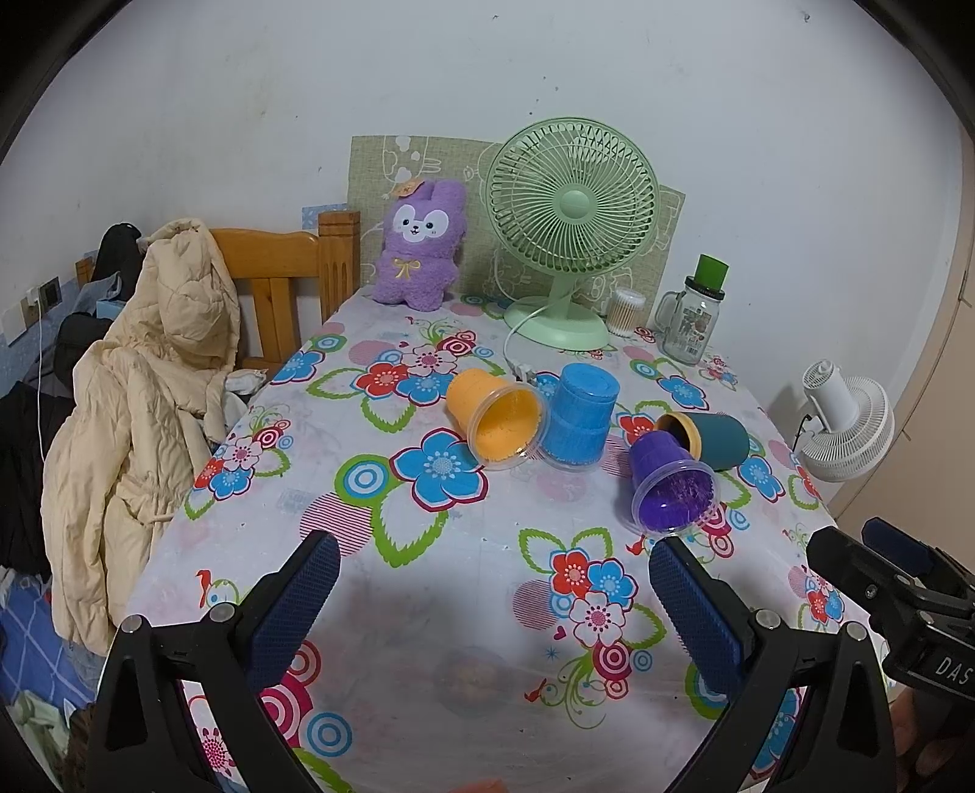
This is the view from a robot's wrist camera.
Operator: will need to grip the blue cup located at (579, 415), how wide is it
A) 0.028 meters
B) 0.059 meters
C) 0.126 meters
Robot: B
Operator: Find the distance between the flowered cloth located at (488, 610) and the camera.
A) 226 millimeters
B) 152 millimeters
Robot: A
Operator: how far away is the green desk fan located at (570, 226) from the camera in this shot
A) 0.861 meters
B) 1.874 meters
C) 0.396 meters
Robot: C
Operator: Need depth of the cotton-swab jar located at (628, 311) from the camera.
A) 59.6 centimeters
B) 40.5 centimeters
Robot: A
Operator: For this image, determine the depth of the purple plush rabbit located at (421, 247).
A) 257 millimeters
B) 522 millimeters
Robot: B
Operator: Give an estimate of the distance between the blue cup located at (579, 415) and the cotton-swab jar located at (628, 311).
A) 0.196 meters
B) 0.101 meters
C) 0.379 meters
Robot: C
